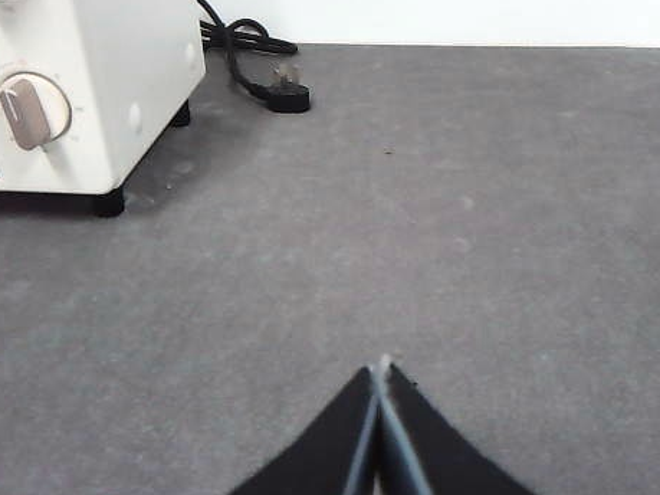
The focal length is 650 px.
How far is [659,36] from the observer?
71.0 centimetres

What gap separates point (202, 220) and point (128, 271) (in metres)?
0.061

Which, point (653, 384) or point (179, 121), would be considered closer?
point (653, 384)

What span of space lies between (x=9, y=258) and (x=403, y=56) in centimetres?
45.4

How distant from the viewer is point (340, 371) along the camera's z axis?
0.970 ft

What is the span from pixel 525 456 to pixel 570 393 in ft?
0.144

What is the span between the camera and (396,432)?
3.92 inches

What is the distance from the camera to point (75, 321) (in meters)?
0.328

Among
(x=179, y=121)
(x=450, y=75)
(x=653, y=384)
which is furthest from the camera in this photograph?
(x=450, y=75)

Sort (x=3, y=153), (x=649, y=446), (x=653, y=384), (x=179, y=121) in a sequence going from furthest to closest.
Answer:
1. (x=179, y=121)
2. (x=3, y=153)
3. (x=653, y=384)
4. (x=649, y=446)

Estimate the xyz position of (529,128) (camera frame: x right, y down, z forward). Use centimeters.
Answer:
(16.6, -9.9, 52.9)

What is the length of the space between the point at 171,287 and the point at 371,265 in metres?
0.109

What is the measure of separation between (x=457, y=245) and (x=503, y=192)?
7.8 centimetres

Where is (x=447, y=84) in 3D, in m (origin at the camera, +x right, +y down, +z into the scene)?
(0.114, -0.158, 0.620)

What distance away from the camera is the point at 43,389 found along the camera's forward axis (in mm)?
291

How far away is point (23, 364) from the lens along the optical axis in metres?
0.304

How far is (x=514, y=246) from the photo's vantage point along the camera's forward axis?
381mm

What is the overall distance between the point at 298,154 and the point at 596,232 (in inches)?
8.69

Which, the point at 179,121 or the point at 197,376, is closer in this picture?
the point at 197,376

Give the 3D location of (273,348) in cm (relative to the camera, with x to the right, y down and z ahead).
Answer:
(-2.6, 4.8, 31.0)

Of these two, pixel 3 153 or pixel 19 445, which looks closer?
pixel 19 445

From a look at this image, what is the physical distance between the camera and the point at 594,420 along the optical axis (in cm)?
26.8

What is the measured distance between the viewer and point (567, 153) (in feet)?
1.601
